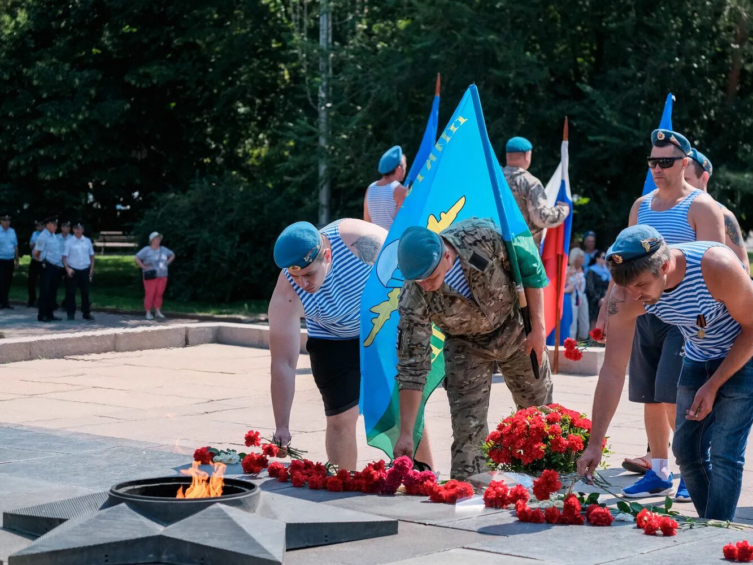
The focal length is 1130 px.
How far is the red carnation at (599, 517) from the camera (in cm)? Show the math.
Edges: (585, 517), (613, 517)
Actual size ≈ 10.9 cm
Size in the image = 613 - 585 = 28 px
Depth = focal length * actual size / size in the image = 1130 * 10.9 / 28 = 439.9 cm
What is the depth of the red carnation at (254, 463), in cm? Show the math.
Edges: (241, 463), (268, 463)
Actual size ≈ 13.3 cm
Size in the image = 268 - 241 = 27 px
Depth = focal length * actual size / size in the image = 1130 * 13.3 / 27 = 556.6 cm
